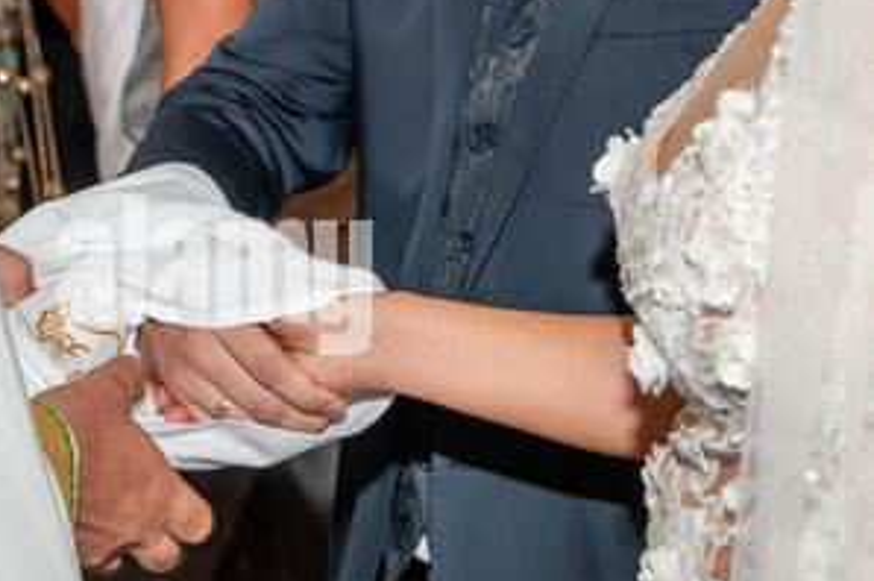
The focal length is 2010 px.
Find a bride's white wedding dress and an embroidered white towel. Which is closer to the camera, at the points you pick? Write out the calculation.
Bride's white wedding dress: pixel (696, 356), depth ~ 109.9 cm
Embroidered white towel: pixel (171, 283), depth ~ 138.0 cm
Compare the depths: 109.9 < 138.0
Closer: bride's white wedding dress
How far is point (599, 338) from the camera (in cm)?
127.4
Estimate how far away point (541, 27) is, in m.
1.352
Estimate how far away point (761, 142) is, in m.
1.059
